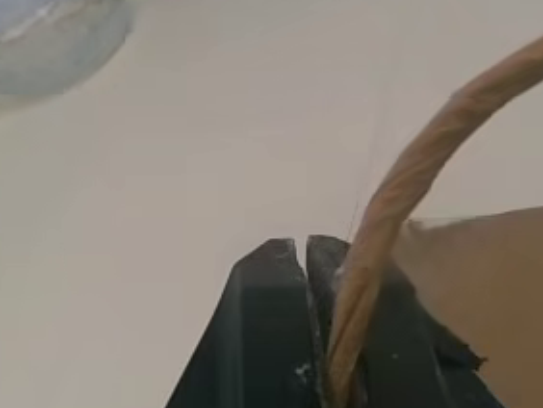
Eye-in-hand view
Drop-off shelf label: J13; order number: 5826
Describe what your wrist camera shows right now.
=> Dark gripper fingers reach up from the bottom of the view, with a twisted brown paper cord curving past them toward the upper right. A brown, paper-like surface is on the right, and a translucent, rounded object is partly visible in the top left corner. The background is a plain, pale surface.
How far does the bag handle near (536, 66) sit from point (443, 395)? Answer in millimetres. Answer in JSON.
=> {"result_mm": 28}
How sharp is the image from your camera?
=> Soft and somewhat blurry.
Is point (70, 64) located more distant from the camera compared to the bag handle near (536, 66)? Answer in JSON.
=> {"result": true}
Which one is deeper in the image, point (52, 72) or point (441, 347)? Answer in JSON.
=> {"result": "point (52, 72)"}
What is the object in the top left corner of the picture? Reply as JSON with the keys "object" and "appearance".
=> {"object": "unclear, only partly in view", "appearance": "translucent, bluish-grey, with a rounded edge"}
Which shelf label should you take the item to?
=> The item should go to the shelf labelled J13.
